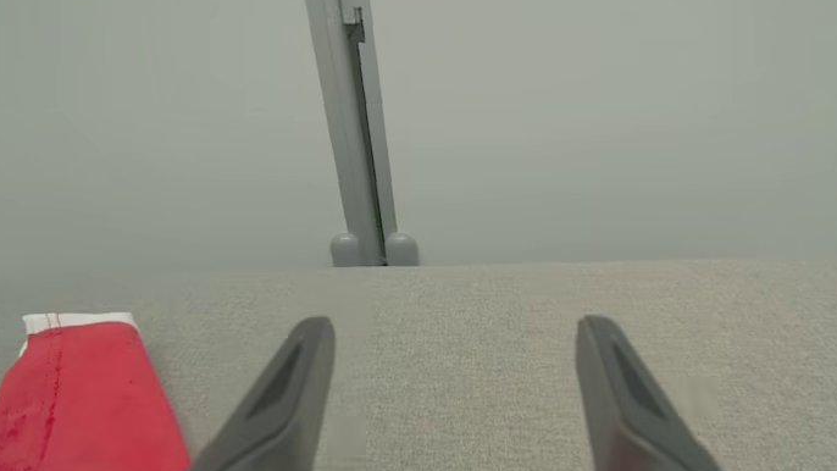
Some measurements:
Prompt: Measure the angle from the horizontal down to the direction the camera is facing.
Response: 25 degrees

